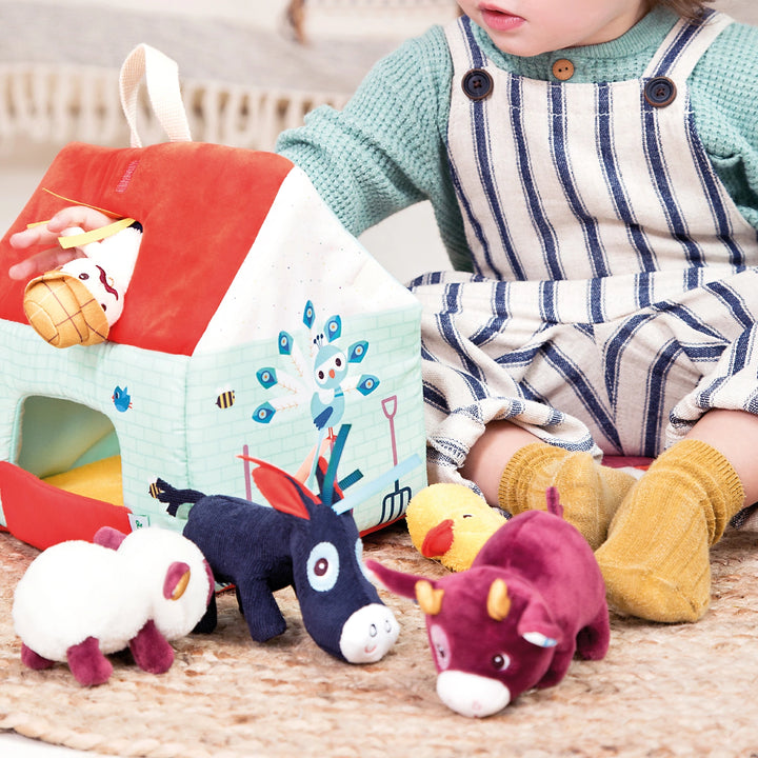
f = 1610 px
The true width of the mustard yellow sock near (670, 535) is 6 cm.
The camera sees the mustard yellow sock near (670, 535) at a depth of 93 cm.
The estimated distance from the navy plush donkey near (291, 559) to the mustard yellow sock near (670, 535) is 22 cm.
